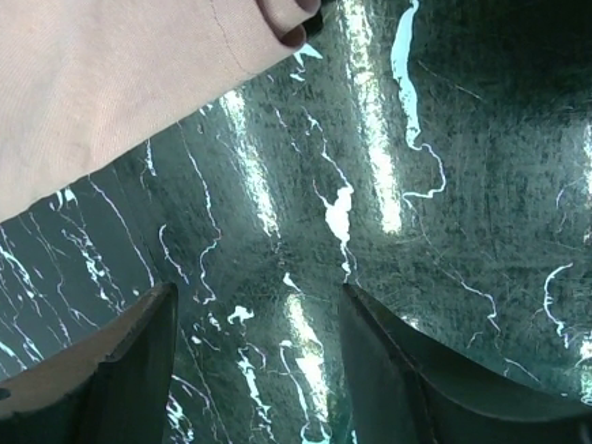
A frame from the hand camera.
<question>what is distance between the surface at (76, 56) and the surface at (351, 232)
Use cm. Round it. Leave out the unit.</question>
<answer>14</answer>
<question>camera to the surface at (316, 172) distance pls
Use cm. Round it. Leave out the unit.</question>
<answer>22</answer>
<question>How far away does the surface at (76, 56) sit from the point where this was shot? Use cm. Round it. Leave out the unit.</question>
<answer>23</answer>
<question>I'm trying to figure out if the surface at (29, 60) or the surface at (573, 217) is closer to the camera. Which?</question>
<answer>surface at (573, 217)</answer>
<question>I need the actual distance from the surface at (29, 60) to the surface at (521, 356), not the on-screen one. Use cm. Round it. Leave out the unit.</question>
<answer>25</answer>
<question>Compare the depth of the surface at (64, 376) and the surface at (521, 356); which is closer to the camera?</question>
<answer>surface at (64, 376)</answer>
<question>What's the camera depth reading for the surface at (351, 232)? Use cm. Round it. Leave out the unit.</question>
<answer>23</answer>
